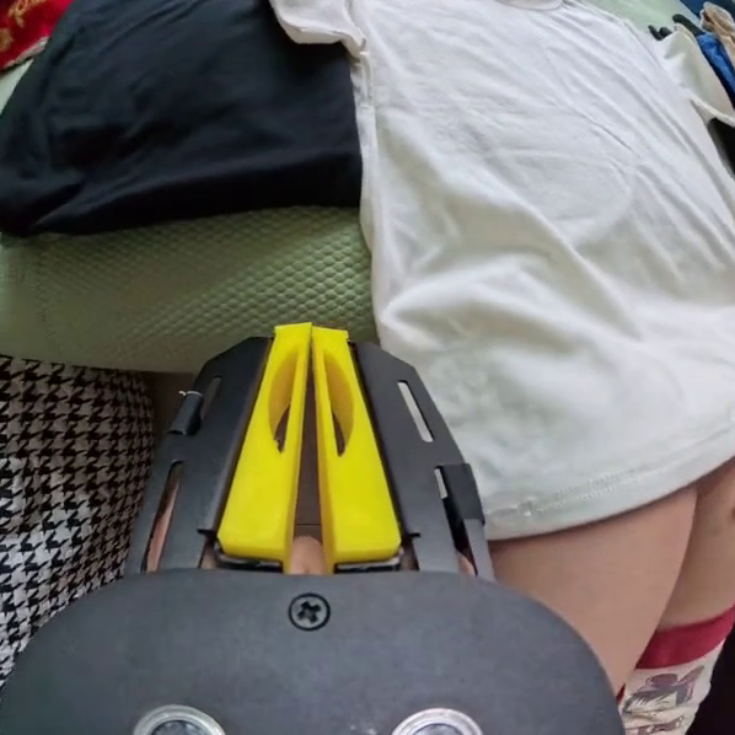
1. So how far away from us is point (125, 193) in this picture? Reply in plain English.
Roughly 17 cm from the viewpoint.
2. Determine whether point (54, 487) or point (521, 92) is closer to the camera. Reply in plain English.
Closer: point (521, 92)
3. Point (54, 487) and point (299, 186): distance? Reply in plain English.
I'd say 48 cm.
4. From the camera's point of view, which is nearer: point (248, 305) or point (236, 166)? Reply in plain English.
Point (236, 166) is closer to the camera.
